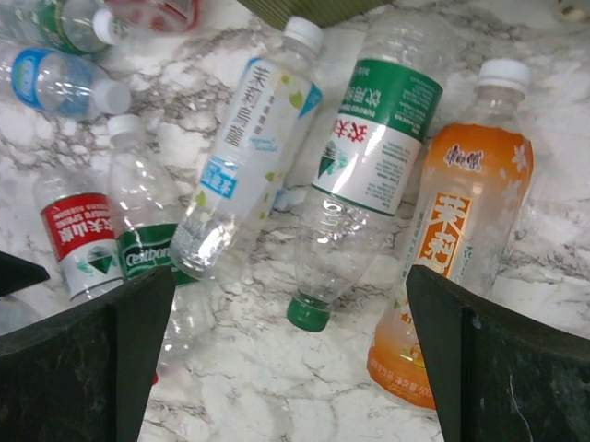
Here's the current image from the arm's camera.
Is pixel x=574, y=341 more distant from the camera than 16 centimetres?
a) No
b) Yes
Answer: a) No
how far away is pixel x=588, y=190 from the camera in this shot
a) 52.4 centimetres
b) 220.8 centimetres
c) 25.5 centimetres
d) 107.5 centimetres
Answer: c) 25.5 centimetres
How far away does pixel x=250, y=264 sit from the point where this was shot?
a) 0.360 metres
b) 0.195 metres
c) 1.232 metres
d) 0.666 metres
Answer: a) 0.360 metres
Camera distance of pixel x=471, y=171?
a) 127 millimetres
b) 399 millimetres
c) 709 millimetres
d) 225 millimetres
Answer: d) 225 millimetres
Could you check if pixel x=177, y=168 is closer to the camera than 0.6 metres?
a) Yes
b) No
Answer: a) Yes
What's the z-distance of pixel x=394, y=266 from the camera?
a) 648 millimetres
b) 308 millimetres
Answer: b) 308 millimetres
